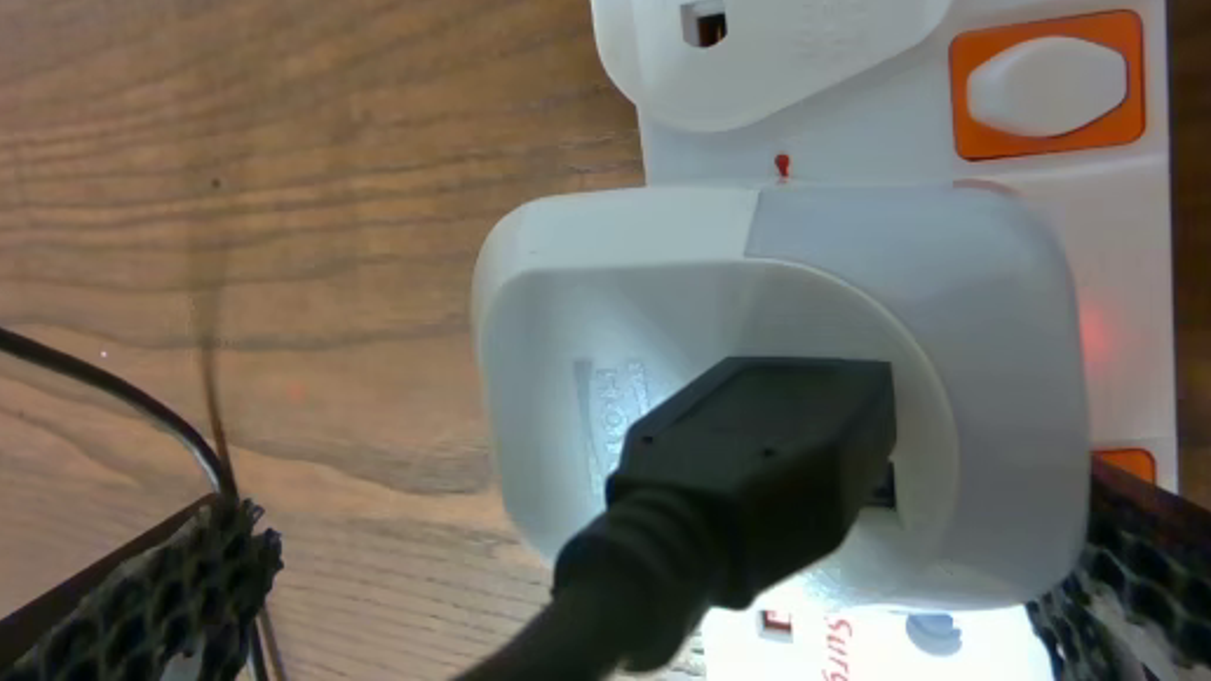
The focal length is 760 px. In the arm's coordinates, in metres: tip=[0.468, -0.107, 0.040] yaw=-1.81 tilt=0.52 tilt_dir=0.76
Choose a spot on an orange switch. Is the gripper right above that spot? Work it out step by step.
Orange switch: pixel (1108, 31)
Where the gripper would land: (606, 533)
Offset right in the picture ≈ 0.051 m
Offset up in the picture ≈ 0.062 m
Picture right, in the arm's axes = (cos(yaw), sin(yaw)) = (cos(-1.81), sin(-1.81)) = (-0.237, -0.972)
Picture up, in the arm's axes = (-sin(yaw), cos(yaw)) = (0.972, -0.237)
Move = offset right × picture right + offset up × picture up = 0.051 × (-0.237, -0.972) + 0.062 × (0.972, -0.237) = (0.048, -0.064) m
Target = tip + move = (0.468, -0.107) + (0.048, -0.064) = (0.516, -0.171) m
Distance to move = √(0.048² + (-0.064)²) = 0.080 m
Lined up (within 0.02 m)? 0.080 ≥ 0.02, so no
